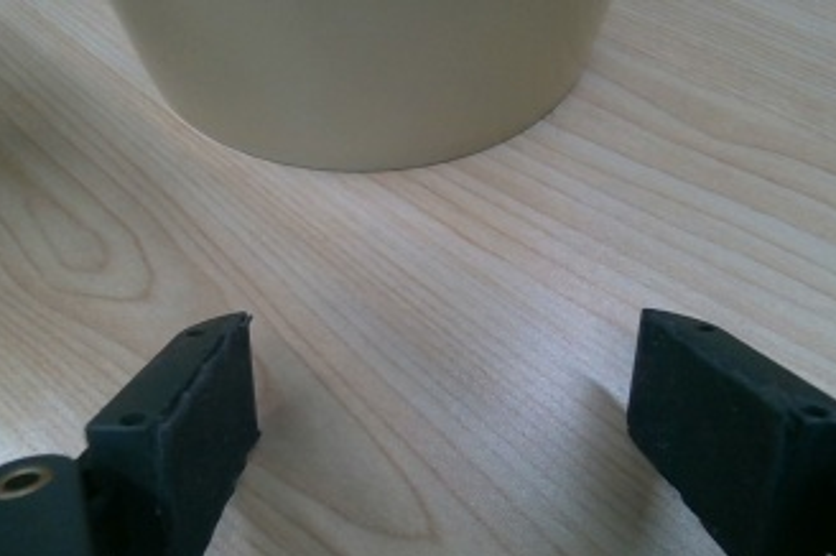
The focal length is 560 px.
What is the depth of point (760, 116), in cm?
14.4
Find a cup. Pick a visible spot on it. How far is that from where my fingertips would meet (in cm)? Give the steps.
Where the fingertips would meet: at (440, 338), depth ≈ 11.2 cm
Cup: at (327, 82), depth ≈ 11.1 cm
Forward = object depth - fingertip depth = 11.1 - 11.2 = -0.1 cm
Right of the fingertips ≈ -2.3 cm
Down from the fingertips ≈ -5.1 cm
Distance = √(forward² + right² + down²) = √((-0.1)² + (-2.3)² + (-5.1)²) = 5.6 cm
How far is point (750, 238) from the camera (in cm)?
12.4
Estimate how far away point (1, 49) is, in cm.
15.8
